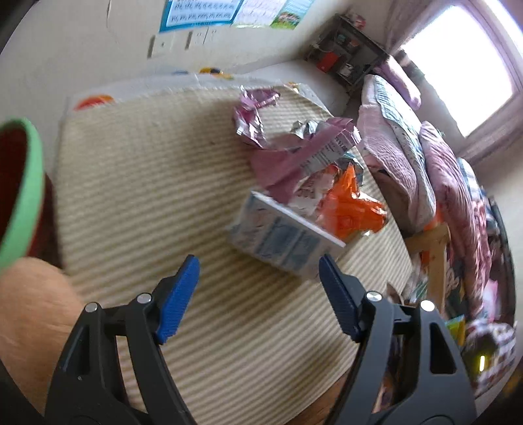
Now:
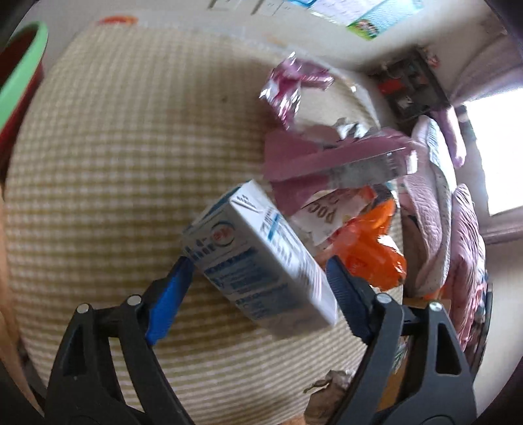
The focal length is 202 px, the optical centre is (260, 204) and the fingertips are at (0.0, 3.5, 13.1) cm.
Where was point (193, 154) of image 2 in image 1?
[210, 188]
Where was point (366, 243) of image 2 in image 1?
[345, 202]
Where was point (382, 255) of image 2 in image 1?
[360, 206]
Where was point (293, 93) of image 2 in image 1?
[255, 119]
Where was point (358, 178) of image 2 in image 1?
[321, 163]
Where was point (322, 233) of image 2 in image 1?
[311, 206]
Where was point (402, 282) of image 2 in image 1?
[389, 220]
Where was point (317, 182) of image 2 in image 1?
[295, 176]
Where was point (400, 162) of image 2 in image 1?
[346, 139]
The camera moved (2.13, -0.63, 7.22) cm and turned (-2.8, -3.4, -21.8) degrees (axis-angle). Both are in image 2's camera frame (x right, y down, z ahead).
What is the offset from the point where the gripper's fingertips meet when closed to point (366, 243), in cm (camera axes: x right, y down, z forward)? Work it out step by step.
In image 1: (345, 202)
Lens distortion: too large to triangulate
Depth ≈ 16.6 cm
Right of the camera ≈ 9.9 cm
Down from the camera ≈ 3.6 cm
From the fingertips = (right, down, depth) - fingertips = (9.9, 3.6, 16.6) - (0.0, 3.5, 13.1) = (9.9, 0.1, 3.5) cm
Between the fingers? no
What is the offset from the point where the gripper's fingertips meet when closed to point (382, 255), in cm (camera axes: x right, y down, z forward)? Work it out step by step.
In image 1: (360, 206)
Lens distortion: too large to triangulate
Depth ≈ 16.3 cm
Right of the camera ≈ 11.7 cm
Down from the camera ≈ 4.8 cm
From the fingertips = (right, down, depth) - fingertips = (11.7, 4.8, 16.3) - (0.0, 3.5, 13.1) = (11.7, 1.3, 3.2) cm
Between the fingers? no
